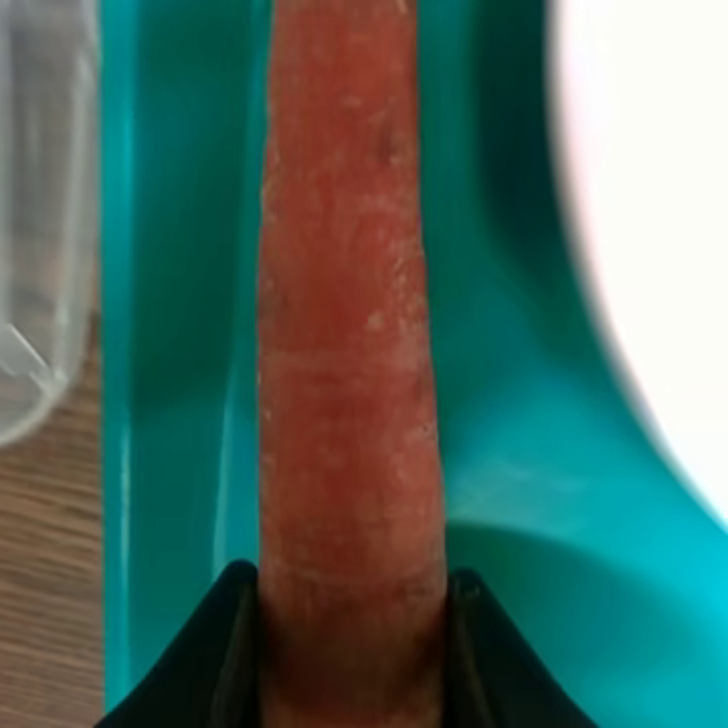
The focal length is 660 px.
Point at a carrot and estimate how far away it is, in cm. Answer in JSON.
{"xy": [354, 549], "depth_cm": 7.7}
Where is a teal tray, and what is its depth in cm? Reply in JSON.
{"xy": [678, 638], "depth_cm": 12.3}
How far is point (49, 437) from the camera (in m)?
0.127
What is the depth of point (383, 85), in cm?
7.9
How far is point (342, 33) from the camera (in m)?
0.078
